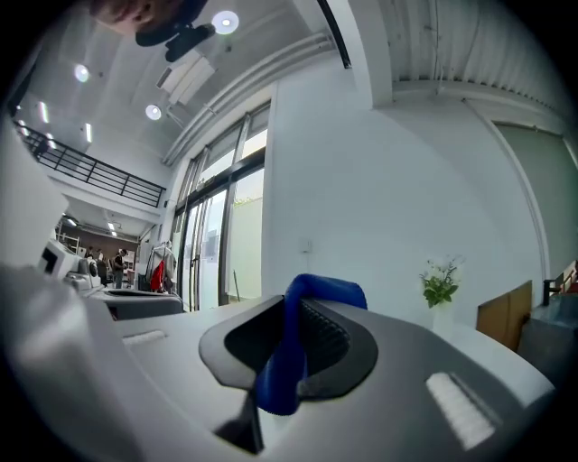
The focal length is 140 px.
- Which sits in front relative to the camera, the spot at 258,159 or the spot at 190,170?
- the spot at 258,159
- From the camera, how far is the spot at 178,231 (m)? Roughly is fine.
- approximately 2.9 m
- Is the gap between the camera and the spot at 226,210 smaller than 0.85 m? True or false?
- false
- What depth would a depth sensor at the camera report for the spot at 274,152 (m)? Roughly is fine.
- approximately 1.3 m
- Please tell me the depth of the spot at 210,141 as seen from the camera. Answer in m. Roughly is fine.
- approximately 3.2 m
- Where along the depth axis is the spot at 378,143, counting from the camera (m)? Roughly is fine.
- approximately 0.8 m
